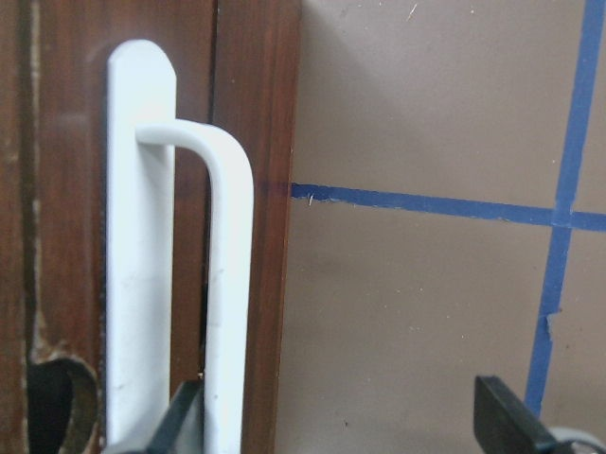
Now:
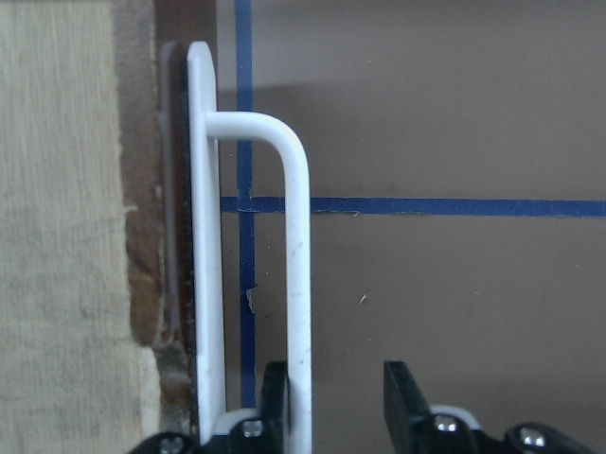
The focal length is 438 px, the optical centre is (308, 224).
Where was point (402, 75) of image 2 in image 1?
out of view
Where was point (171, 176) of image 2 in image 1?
moved
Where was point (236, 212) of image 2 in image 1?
[549, 226]
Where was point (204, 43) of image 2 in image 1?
moved
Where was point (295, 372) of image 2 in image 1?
moved
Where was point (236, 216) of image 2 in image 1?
[548, 230]
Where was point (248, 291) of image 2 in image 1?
[550, 316]
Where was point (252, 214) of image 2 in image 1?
[569, 230]
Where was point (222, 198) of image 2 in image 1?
[532, 208]
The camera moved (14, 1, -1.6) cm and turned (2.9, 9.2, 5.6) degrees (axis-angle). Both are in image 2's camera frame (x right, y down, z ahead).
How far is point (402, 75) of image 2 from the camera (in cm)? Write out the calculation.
In image 1: out of view, so can't triangulate
Depth by eye ≈ 26.1 cm
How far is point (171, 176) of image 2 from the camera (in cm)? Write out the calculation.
In image 1: it moved, so can't triangulate
Depth by eye ≈ 14.4 cm
